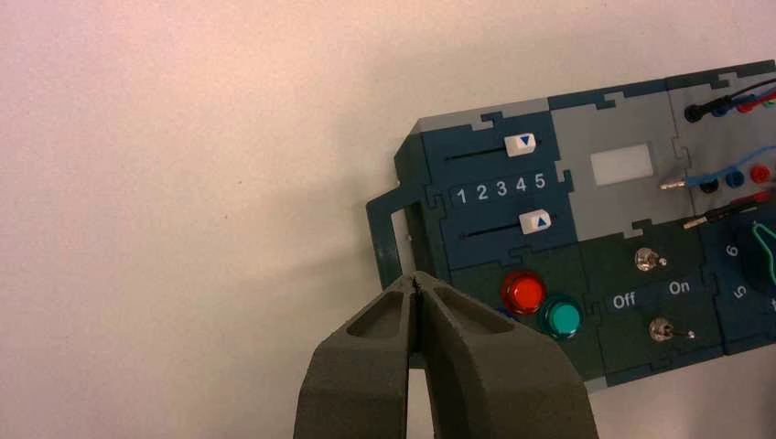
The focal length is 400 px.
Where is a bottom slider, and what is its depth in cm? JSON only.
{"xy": [535, 222], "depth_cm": 27.5}
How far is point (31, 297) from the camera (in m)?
0.326
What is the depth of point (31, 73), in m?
0.331
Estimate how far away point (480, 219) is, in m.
0.282
